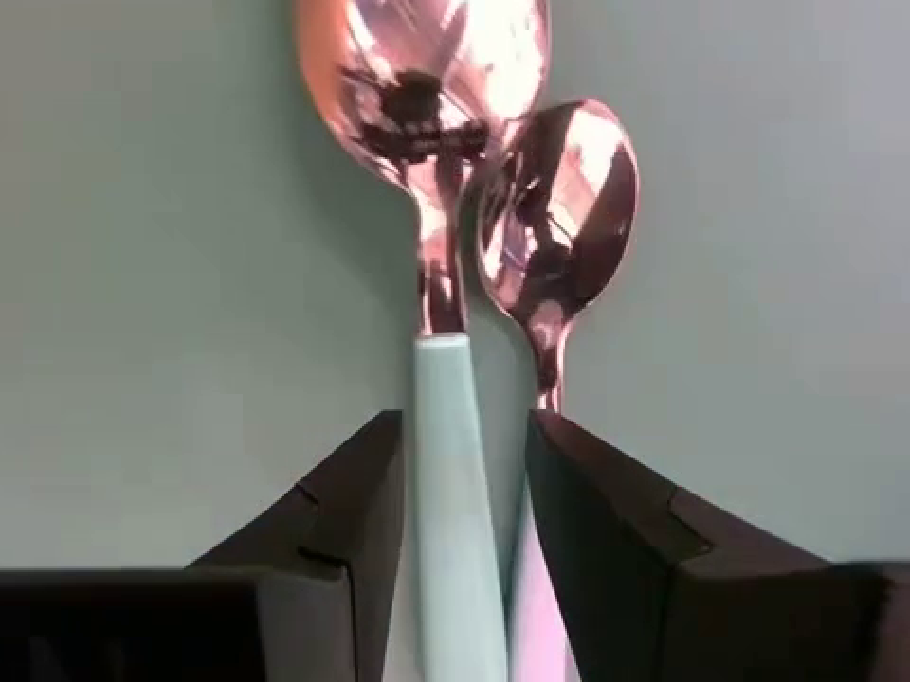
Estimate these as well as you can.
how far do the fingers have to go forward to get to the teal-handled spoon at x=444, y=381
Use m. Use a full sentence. Moving straight along its axis, the tool tip reaches the level of the teal-handled spoon at x=444, y=381 after 0.032 m.
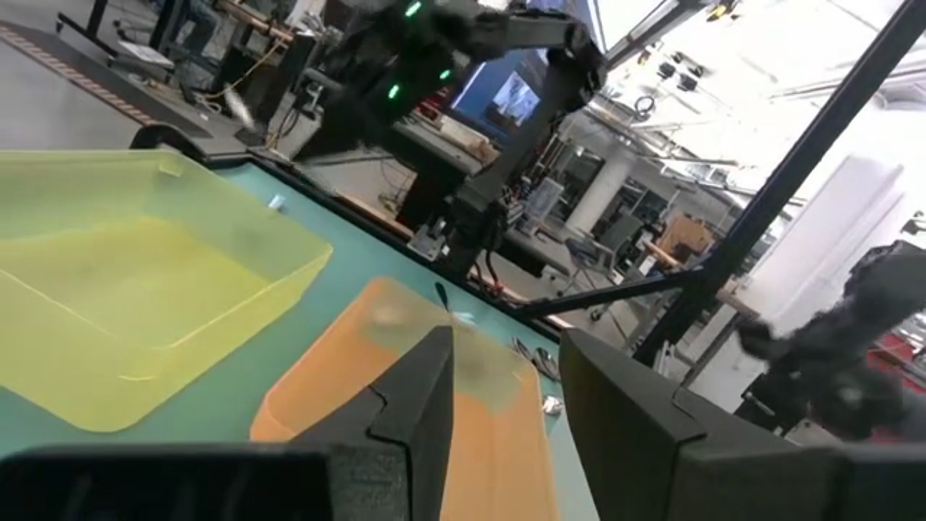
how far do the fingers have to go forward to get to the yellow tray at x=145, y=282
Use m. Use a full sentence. Moving straight along its axis, the tool tip reaches the level of the yellow tray at x=145, y=282 after 0.259 m.
